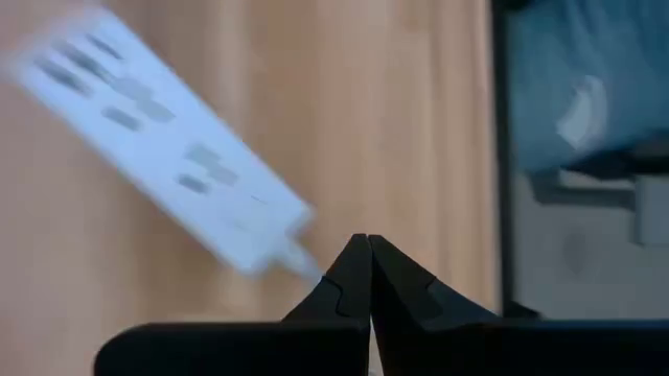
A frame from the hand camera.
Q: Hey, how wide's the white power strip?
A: approximately 6.3 cm
